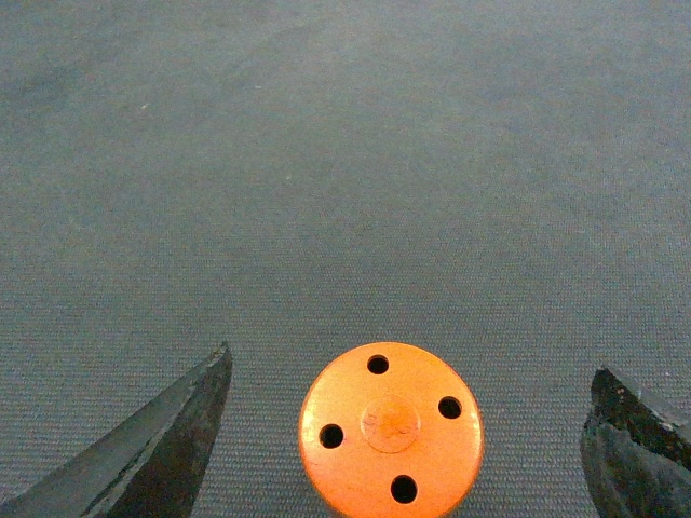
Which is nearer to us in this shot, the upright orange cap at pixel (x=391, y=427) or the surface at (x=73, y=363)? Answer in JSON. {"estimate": "upright orange cap at pixel (x=391, y=427)"}
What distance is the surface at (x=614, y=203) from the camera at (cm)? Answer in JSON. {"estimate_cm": 27.5}
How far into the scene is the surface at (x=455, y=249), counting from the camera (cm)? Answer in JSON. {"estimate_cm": 25.1}
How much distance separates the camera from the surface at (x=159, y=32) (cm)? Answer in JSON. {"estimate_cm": 52.9}
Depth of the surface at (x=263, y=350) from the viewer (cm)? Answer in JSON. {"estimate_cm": 21.1}
